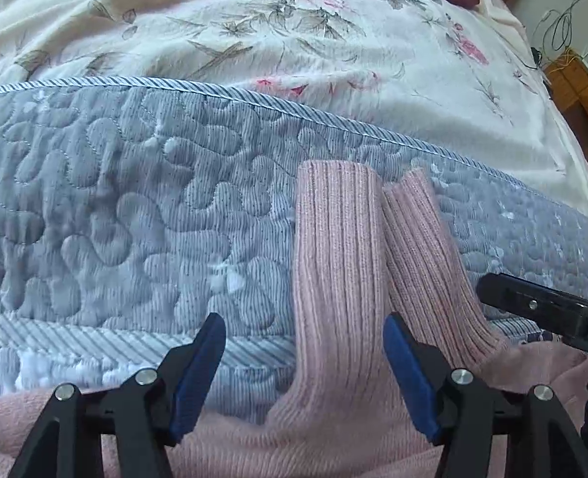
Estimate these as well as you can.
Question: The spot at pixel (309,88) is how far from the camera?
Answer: Roughly 19.5 cm.

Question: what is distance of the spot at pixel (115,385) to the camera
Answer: Roughly 11.1 cm.

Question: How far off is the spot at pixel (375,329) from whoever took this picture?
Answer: Roughly 13.5 cm.

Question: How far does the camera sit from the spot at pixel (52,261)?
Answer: Roughly 11.3 cm.

